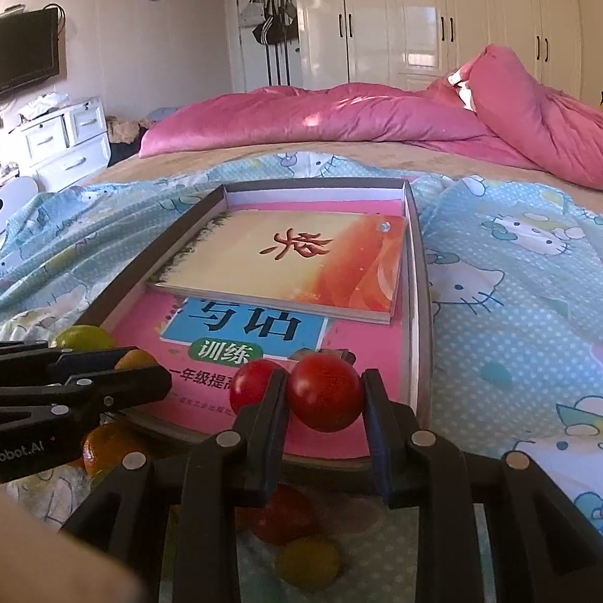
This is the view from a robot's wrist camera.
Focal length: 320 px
Could a parallel gripper set to 0.5 inches close around the red tomato near (326, 395)?

Nope.

Of the two, the bedsheet near (586, 340) and the red tomato near (326, 395), which is closest to the camera?

red tomato

For this image, determine the depth of the green fruit near (309, 565). (in inches) Digits only.

3.2

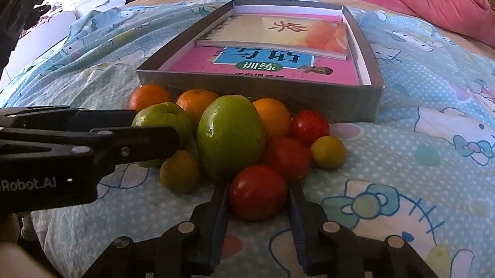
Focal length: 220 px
Of the two, the red tomato near (258, 191) and the bedsheet near (425, 163), which is closest to the camera?

red tomato

For this image, determine the depth of the shallow grey box. (in inches) Digits only.

6.2

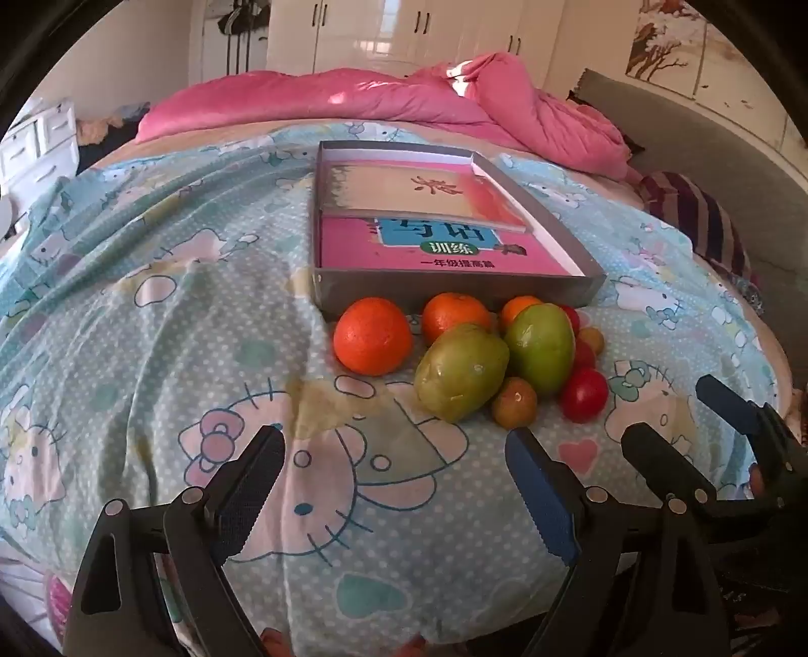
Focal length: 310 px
Of the two, the big green fruit near (464, 366) and the shallow grey box, which is closest to the camera?

big green fruit

For this image, determine the depth of the red tomato near (585, 395). (in inches) Digits only.

5.8

